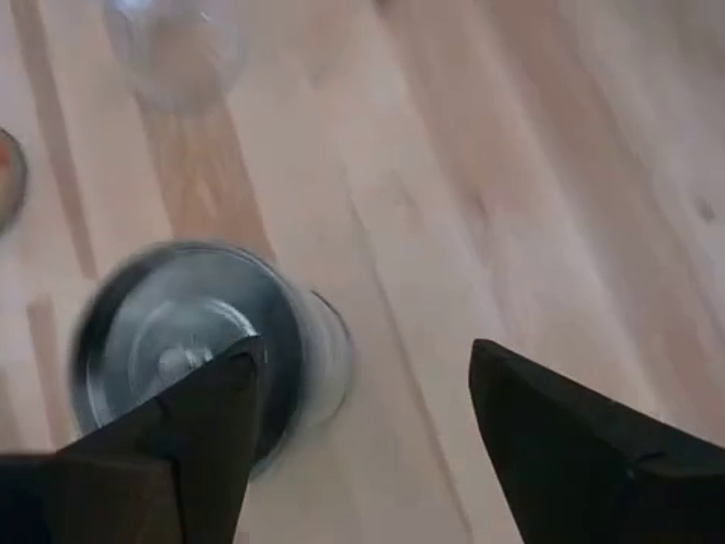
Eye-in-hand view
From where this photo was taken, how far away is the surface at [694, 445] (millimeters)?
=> 65
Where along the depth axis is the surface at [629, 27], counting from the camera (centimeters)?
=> 23.2
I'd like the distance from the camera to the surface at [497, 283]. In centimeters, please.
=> 21.7
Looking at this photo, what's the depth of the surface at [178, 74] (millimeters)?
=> 254
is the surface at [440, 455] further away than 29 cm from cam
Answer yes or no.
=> No.
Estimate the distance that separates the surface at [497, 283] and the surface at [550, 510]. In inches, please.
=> 5.8
